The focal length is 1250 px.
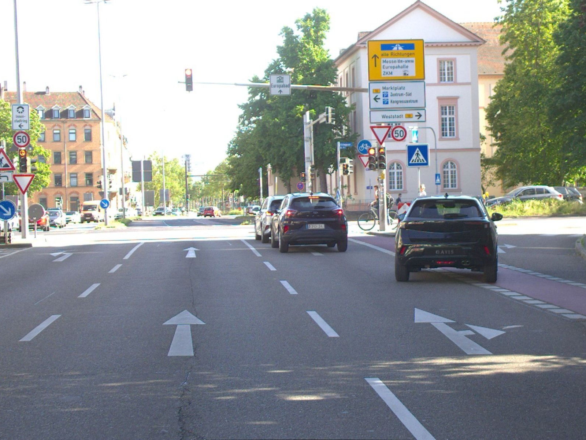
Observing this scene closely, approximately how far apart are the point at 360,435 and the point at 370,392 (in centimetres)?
172

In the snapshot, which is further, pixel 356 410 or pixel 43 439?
pixel 356 410

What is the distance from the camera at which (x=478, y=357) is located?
1207 cm

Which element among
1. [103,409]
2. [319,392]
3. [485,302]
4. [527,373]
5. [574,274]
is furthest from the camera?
[574,274]

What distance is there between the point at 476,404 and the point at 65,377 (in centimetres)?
366

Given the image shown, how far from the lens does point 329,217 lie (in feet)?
104

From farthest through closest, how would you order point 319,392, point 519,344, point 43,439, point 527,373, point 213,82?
point 213,82 → point 519,344 → point 527,373 → point 319,392 → point 43,439

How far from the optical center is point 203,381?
1048 cm

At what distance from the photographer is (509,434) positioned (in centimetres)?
825

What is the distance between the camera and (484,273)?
70.4 feet

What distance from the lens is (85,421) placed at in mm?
8590

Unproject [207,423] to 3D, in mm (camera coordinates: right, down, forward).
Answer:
(-587, 1382, 8590)

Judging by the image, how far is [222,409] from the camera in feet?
30.2

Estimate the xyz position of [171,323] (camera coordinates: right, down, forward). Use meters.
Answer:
(-1.46, 1.24, 15.11)

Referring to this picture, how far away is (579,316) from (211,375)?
6872 millimetres

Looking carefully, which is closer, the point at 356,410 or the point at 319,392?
the point at 356,410

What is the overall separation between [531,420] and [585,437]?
0.68m

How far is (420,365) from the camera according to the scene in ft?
37.7

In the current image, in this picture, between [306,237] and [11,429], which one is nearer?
[11,429]

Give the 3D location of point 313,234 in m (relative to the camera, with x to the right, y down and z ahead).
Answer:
(0.53, 0.35, 31.77)

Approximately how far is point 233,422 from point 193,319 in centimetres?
718

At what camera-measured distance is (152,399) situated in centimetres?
954

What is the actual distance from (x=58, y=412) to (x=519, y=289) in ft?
40.8
